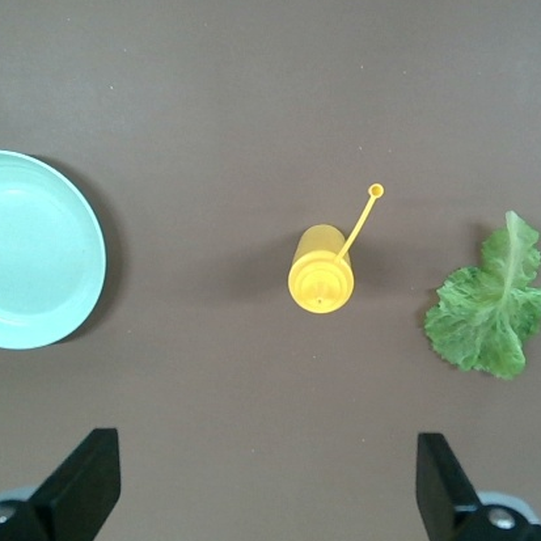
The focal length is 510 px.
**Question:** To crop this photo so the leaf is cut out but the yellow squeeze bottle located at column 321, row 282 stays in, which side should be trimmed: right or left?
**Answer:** right

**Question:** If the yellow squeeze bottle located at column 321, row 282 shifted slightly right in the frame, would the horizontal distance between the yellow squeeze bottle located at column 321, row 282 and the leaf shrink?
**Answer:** yes

